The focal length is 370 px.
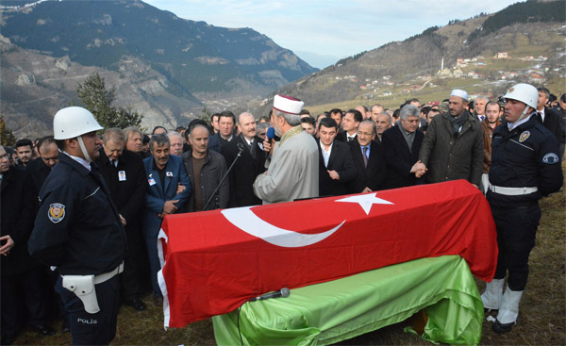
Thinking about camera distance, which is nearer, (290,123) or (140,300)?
(290,123)

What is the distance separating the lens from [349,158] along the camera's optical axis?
5.02m

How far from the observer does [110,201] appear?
2998mm

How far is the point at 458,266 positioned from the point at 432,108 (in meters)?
6.85

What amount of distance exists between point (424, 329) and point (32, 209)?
4296 millimetres

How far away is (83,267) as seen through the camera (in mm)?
2764

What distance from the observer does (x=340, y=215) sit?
10.6ft

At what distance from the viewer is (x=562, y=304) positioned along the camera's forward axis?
13.9 ft

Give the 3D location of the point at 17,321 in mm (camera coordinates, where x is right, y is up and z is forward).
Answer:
(-2911, -1634, 4094)

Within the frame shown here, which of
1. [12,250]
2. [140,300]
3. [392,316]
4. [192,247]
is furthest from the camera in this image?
[140,300]

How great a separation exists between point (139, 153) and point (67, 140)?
2.60 m

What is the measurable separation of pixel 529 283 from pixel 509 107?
2.40 meters

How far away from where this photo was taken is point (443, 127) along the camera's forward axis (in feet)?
16.6

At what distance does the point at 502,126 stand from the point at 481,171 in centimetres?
115

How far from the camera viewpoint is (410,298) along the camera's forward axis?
3.34 m

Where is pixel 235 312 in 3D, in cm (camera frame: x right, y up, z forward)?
(-37, -109, 290)

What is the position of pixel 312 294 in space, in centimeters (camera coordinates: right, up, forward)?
(23, -95, 292)

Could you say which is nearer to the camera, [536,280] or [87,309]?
[87,309]

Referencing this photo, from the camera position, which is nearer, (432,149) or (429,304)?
(429,304)

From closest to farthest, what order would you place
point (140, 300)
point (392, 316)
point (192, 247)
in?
point (192, 247), point (392, 316), point (140, 300)

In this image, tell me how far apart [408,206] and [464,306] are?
105 centimetres

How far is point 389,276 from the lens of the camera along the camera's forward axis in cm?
323

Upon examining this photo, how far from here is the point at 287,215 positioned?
314cm
